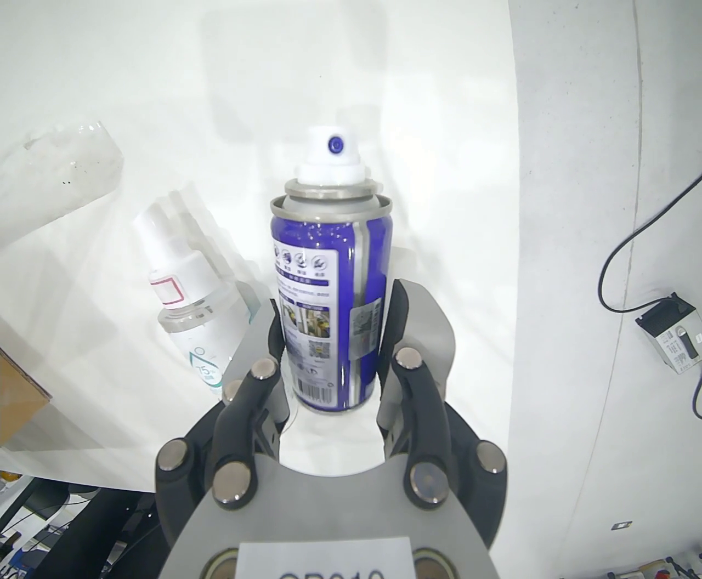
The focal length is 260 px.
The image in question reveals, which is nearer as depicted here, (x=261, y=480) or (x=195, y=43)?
(x=261, y=480)

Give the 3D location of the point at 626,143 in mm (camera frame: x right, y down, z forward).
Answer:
(658, -339, 553)

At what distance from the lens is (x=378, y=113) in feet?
0.328

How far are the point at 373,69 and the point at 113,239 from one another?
0.518 feet

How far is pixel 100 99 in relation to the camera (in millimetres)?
108

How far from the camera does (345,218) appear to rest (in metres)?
0.072

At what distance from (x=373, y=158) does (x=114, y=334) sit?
0.211m

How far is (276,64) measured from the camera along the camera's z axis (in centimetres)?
9.6

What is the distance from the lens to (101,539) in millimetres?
614

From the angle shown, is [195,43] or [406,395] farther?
[195,43]

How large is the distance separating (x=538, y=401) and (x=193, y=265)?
1232mm

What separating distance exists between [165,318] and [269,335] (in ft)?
0.184

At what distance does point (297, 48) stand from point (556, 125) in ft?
2.447

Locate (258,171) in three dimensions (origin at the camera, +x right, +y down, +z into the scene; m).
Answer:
(-0.038, -0.052, 0.117)

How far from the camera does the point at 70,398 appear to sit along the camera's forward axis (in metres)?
0.249

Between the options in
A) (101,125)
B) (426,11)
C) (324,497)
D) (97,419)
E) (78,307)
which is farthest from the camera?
(97,419)

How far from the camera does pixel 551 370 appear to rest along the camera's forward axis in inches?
34.92

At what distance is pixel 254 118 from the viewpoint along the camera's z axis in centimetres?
10.6

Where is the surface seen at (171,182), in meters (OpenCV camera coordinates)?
(-0.081, -0.051, 0.124)

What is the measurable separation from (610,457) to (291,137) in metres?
1.713

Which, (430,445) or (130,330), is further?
(130,330)

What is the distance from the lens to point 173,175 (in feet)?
0.401

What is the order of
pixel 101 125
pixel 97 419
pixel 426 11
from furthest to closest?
1. pixel 97 419
2. pixel 101 125
3. pixel 426 11
